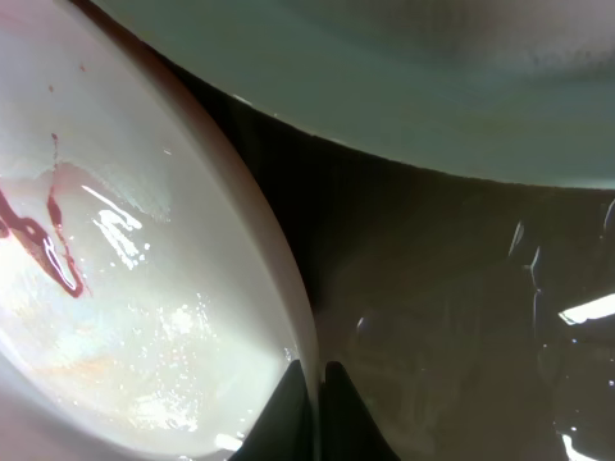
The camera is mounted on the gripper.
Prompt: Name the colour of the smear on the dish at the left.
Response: The smear is dark red.

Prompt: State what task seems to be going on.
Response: Gripping a dirty plate, perhaps for dishwashing.

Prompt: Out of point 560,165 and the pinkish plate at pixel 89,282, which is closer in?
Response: point 560,165

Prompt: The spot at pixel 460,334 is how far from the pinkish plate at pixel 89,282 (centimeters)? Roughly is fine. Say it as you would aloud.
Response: eleven centimetres

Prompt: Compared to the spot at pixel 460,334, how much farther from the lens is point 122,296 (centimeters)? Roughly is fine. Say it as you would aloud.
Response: three centimetres

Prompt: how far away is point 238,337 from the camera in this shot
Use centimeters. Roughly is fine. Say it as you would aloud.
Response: twelve centimetres

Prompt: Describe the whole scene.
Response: A pale pinkish-white dish with red smears and a glossy wet look fills the left side, and a pale green dish curves across the top. Between and below them is a dark, shiny brownish surface with bright reflections. The dark tips of a gripper reach in from the bottom, at the edge of the pinkish dish.

